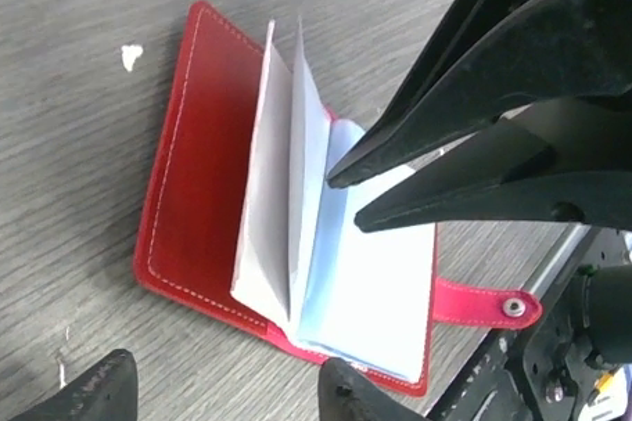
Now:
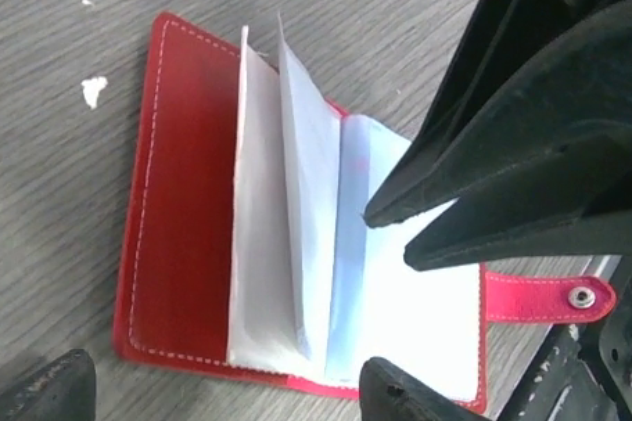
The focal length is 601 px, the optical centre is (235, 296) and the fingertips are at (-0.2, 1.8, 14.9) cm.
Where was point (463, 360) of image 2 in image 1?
[411, 348]
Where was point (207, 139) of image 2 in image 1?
[225, 115]
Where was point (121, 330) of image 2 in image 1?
[141, 257]
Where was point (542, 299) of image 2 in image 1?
[481, 306]
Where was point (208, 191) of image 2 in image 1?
[223, 159]
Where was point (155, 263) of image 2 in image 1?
[174, 208]
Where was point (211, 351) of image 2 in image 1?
[211, 292]
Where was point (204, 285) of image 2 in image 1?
[211, 233]
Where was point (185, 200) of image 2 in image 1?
[203, 161]
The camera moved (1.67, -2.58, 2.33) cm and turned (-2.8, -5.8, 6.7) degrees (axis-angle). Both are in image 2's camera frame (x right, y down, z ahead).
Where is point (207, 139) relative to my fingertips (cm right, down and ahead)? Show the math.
Match in image 1: (225, 115)
Lens distortion: small
With the camera's turn undone = (225, 115) rotated by (2.8, 5.8, -6.7) degrees = (263, 81)
Parallax in y = 81 - 139 = -58 px
Pixels from centre = 81 - 296 = -215 px
Depth = (focal length · move down - pixels from centre · move ahead) / parallax = (601 · (-2.58) - (-215) · 2.33) / (-58) = (-1550.58 - (-500.95)) / (-58) = -1049.63 / (-58) = 18.1 cm
Right of the camera = (x - centre x) · depth / focal length = (207 - 235) · 18.1 / 601 = -0.8 cm
Down from the camera = (y - centre y) · depth / focal length = (139 - 296) · 18.1 / 601 = -4.7 cm
Offset = (right, down, depth) - fingertips = (-0.8, -4.7, 18.1) - (-0.2, 1.8, 14.9) = (-0.6, -6.5, 3.2) cm
Is that point where the fingertips would close? no
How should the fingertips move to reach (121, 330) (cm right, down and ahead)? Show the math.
Match in image 1: (141, 257)
Lens distortion: small
With the camera's turn undone = (141, 257) rotated by (2.8, 5.8, -6.7) degrees = (197, 236)
Parallax in y = 236 - 330 = -94 px
Pixels from centre = 236 - 296 = -60 px
Depth = (focal length · move down - pixels from centre · move ahead) / parallax = (601 · (-2.58) - (-60) · 2.33) / (-94) = (-1550.58 - (-139.8)) / (-94) = -1410.78 / (-94) = 15.0 cm
Right of the camera = (x - centre x) · depth / focal length = (121 - 235) · 15.0 / 601 = -2.8 cm
Down from the camera = (y - centre y) · depth / focal length = (330 - 296) · 15.0 / 601 = 0.8 cm
Offset = (right, down, depth) - fingertips = (-2.8, 0.8, 15.0) - (-0.2, 1.8, 14.9) = (-2.6, -1.0, 0.1) cm
Is that point where the fingertips would close? maybe
